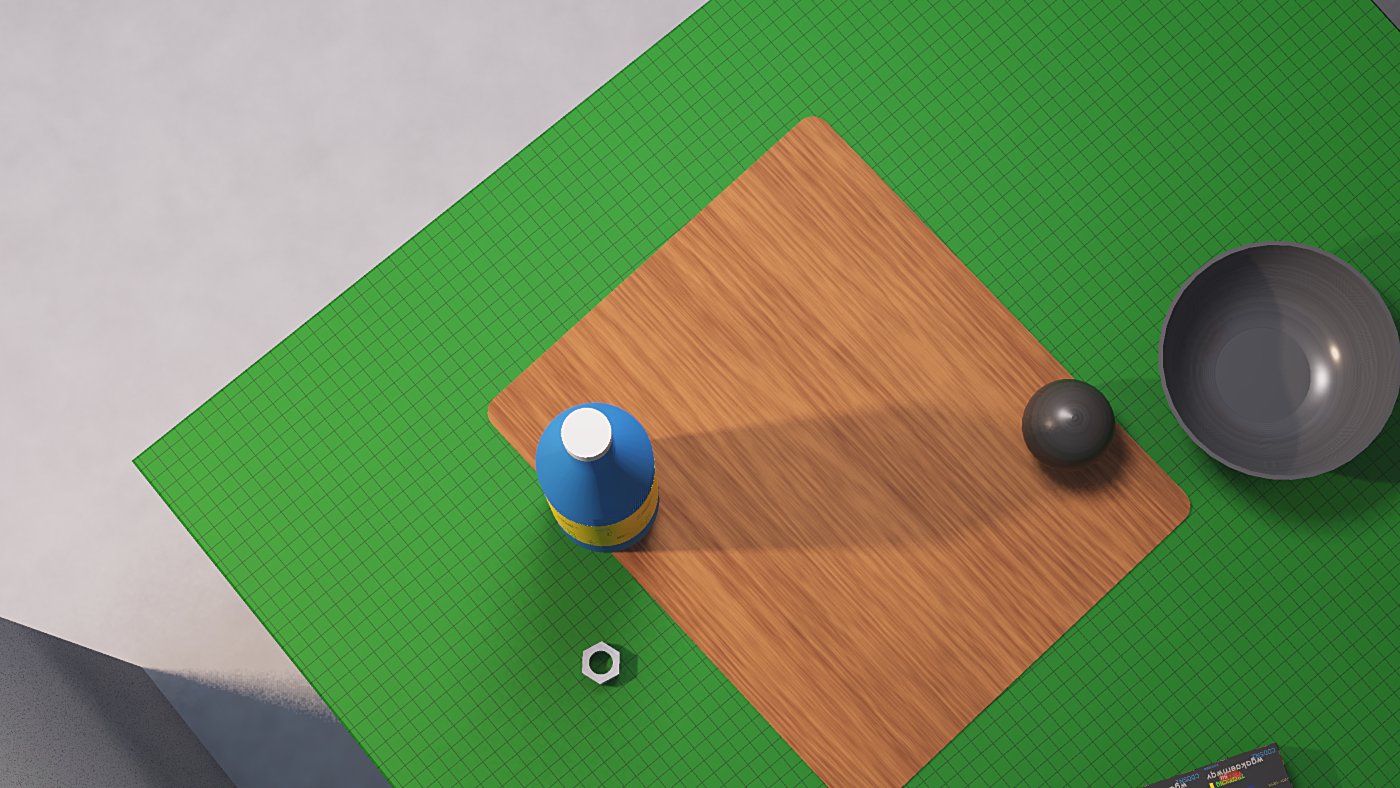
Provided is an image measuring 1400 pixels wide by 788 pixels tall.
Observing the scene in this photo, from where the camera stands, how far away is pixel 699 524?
76.39 inches

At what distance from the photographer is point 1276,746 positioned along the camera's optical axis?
1.886m

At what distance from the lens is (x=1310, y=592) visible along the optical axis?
6.335 feet

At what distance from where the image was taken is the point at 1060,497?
76.46 inches

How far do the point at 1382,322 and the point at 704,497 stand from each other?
1.603 feet

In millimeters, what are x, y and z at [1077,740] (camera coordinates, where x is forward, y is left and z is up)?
(1914, -263, -242)

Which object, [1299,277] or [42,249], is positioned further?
[42,249]

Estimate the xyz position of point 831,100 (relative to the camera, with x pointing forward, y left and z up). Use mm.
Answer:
(1994, -96, 213)

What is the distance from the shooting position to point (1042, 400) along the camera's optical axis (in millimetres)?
1900

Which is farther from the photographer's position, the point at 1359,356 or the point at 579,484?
the point at 1359,356

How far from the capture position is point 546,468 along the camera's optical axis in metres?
1.743

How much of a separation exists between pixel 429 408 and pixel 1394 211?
70.8 centimetres

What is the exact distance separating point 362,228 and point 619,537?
2.987 feet

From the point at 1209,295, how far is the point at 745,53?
14.87 inches

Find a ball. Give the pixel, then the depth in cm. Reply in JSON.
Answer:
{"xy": [1068, 425], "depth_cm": 188.6}

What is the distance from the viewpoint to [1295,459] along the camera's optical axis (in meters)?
1.919

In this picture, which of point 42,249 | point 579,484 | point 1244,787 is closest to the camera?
point 579,484

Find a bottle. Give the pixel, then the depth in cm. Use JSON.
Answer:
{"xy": [599, 476], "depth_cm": 171.1}

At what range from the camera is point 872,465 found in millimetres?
1947
